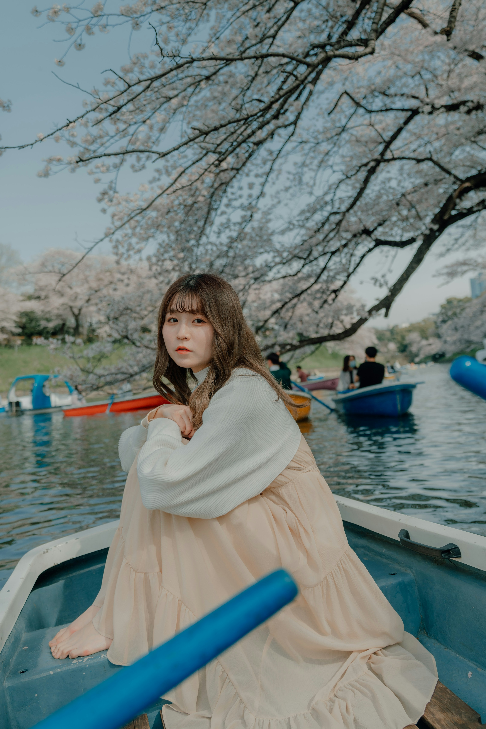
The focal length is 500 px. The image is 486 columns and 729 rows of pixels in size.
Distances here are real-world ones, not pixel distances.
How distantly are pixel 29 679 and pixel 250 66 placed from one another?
21.1ft

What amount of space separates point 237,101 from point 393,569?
582 centimetres

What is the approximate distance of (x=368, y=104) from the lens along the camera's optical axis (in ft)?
24.3

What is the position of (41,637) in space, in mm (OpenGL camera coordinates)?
(-710, -956, -1777)

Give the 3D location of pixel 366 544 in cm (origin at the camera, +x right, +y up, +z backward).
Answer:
(55, -79, -227)

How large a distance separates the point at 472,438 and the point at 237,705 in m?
7.75

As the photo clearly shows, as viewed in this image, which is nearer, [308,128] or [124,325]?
[308,128]

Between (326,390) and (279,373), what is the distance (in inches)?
549

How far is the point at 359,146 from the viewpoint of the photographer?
29.4 ft

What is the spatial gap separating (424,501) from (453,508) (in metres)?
0.33

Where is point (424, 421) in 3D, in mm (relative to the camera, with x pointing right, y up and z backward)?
(3722, -1147, -10411)

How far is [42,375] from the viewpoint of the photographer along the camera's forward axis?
20.1 metres

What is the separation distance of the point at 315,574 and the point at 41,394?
819 inches

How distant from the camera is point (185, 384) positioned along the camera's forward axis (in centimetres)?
210

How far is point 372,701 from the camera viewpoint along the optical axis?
55.3 inches

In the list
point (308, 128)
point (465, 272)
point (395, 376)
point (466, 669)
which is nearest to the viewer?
point (466, 669)

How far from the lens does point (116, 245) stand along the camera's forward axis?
288 inches

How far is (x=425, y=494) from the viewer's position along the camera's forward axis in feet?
17.7

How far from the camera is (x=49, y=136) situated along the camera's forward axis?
3.27 metres

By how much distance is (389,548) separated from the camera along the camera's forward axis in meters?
2.14

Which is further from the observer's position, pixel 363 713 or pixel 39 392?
pixel 39 392

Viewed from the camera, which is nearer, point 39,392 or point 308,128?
point 308,128

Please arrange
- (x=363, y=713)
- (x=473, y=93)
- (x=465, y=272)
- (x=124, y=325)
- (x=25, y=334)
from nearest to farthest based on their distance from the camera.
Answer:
(x=363, y=713)
(x=473, y=93)
(x=124, y=325)
(x=465, y=272)
(x=25, y=334)
